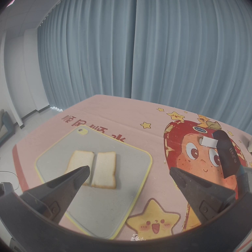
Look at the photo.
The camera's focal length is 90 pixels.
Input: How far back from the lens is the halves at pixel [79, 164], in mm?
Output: 156 mm
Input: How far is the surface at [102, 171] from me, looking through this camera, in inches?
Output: 5.8 in
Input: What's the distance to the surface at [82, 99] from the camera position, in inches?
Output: 58.2 in
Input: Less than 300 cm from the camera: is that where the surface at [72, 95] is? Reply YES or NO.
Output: YES
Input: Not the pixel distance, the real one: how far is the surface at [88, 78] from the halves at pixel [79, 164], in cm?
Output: 139.2 cm
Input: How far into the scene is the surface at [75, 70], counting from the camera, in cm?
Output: 116.6 cm
